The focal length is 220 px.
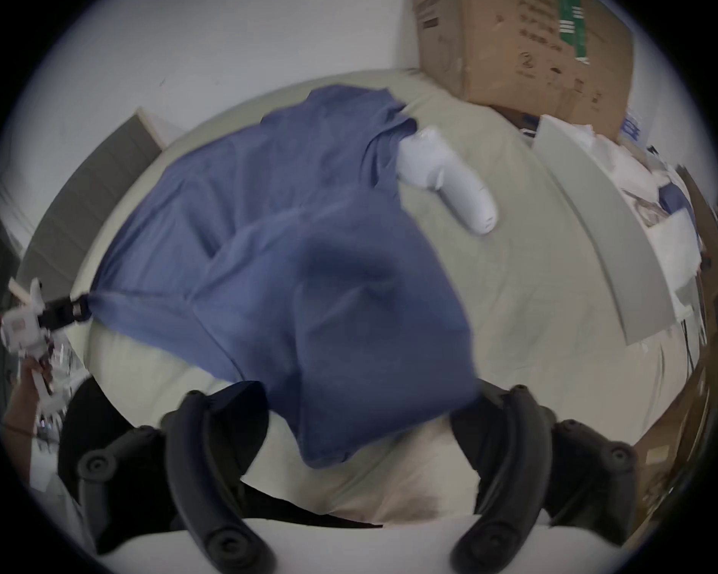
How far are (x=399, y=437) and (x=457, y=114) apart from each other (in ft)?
1.341

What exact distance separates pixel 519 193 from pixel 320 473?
0.891ft

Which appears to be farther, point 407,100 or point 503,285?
point 407,100

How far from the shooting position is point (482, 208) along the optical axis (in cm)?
13.6

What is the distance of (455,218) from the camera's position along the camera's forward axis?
6.14 inches

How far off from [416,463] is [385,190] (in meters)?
0.204

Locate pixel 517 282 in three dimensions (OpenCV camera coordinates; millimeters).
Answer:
(109, -3, 123)

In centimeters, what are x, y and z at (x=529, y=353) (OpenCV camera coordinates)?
(10.4, 4.1, 10.2)

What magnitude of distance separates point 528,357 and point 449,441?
0.224ft

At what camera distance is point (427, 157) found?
167 mm

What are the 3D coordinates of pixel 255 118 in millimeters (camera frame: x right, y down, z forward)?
(-245, -403, 375)

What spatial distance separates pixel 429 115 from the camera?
247 mm

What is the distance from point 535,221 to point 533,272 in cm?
5.8

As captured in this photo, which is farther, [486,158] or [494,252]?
[486,158]

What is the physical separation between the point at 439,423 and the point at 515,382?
0.167 feet

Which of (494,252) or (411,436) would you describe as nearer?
(411,436)

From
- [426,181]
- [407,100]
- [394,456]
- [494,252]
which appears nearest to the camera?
[394,456]

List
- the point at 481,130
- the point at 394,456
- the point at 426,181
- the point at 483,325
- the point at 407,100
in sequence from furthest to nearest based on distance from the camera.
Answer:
the point at 407,100 > the point at 481,130 > the point at 426,181 > the point at 483,325 > the point at 394,456

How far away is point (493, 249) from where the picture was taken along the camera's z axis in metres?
0.138

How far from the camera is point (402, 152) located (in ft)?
0.575

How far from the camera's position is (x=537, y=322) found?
10.9 centimetres

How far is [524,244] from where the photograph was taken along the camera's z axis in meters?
0.136

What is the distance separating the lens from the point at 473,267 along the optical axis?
0.438 ft
